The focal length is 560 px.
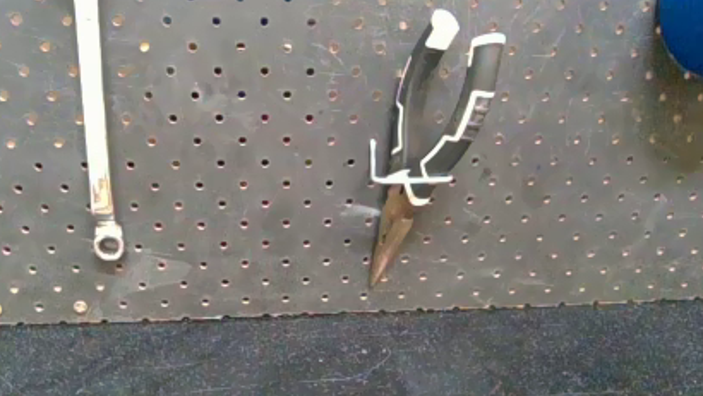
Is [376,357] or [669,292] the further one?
[669,292]

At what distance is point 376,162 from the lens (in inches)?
13.54

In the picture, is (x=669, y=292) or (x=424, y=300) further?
(x=669, y=292)

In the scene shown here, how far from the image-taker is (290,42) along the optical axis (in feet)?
1.02

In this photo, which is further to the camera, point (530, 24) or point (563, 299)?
point (563, 299)

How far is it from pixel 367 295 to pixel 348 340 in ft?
0.12

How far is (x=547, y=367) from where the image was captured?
0.34 metres

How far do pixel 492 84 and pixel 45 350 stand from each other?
29.3 centimetres

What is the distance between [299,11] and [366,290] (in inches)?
7.04

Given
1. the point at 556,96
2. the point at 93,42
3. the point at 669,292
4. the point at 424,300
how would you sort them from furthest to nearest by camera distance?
1. the point at 669,292
2. the point at 424,300
3. the point at 556,96
4. the point at 93,42

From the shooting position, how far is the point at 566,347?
36.3cm

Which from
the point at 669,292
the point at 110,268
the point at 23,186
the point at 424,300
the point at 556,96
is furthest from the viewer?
the point at 669,292

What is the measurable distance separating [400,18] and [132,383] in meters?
0.26

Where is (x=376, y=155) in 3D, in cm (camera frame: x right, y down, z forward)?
(1.4, -2.5, 34.3)

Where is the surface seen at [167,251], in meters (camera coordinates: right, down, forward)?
(-0.114, 0.033, 0.333)

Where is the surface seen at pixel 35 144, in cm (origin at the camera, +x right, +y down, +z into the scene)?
(-17.8, -3.0, 29.8)

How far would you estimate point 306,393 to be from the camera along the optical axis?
0.999ft

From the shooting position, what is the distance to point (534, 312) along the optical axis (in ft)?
1.30

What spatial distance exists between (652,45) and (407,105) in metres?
0.15

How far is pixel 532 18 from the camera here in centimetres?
33.8

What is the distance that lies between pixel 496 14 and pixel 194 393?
27.3 cm

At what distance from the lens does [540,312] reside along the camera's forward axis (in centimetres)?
39.7

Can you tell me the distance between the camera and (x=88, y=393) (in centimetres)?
28.5
